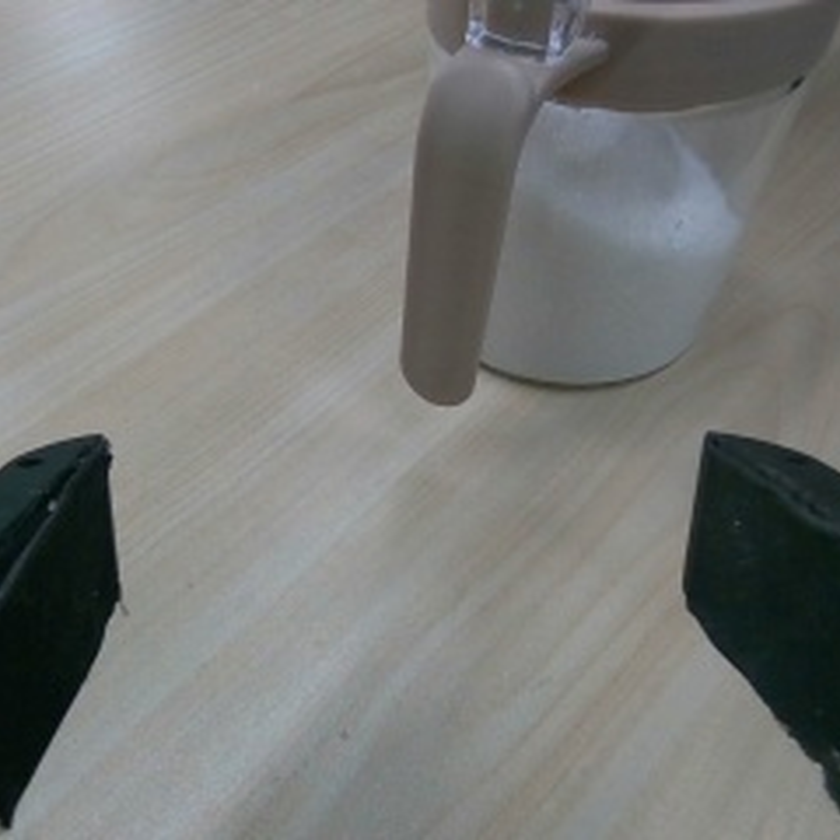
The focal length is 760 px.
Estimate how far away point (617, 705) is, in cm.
14.2
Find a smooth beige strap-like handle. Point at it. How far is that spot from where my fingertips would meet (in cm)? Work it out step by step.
Where the fingertips would meet: pixel (411, 463), depth ≈ 11.2 cm
Smooth beige strap-like handle: pixel (488, 89), depth ≈ 12.1 cm
Forward = object depth - fingertip depth = 12.1 - 11.2 = 0.9 cm
Right of the fingertips ≈ 1.3 cm
Down from the fingertips ≈ -6.0 cm
Total distance = √(forward² + right² + down²) = √(0.9² + 1.3² + (-6.0)²) = 6.2 cm
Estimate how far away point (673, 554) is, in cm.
16.3
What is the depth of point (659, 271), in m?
0.17
